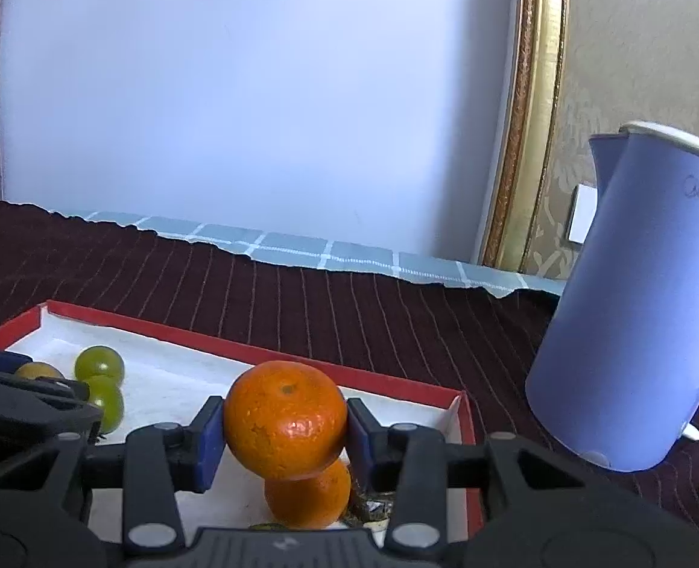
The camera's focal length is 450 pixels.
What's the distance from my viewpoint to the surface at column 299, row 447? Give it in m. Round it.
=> 0.12
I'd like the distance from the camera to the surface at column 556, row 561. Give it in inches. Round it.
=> 2
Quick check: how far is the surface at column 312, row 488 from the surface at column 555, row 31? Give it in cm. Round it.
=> 67
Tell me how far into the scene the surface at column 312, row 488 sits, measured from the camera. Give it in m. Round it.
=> 0.19
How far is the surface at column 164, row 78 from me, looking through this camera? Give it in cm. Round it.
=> 79
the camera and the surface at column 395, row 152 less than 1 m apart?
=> yes
